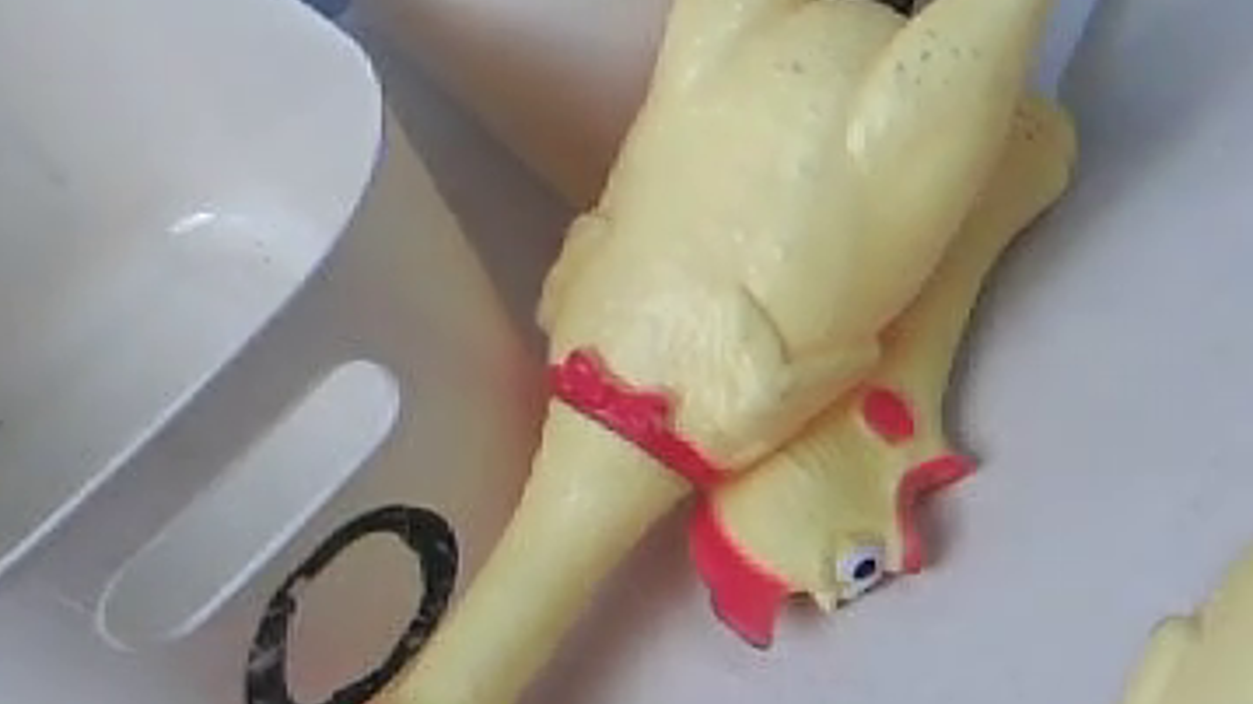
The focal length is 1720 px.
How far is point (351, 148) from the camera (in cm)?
39.1
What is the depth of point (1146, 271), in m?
0.467
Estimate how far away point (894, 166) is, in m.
0.398
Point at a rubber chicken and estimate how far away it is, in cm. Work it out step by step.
Position in the image: (817, 138)
Opposite edges: (558, 263), (836, 404)
Apparent size = √((836 − 558)² + (404 − 263)²) = 312 px
Actual size ≈ 7.5 cm
Depth = focal length × actual size / apparent size = 1720 × 7.5 / 312 = 41.3 cm
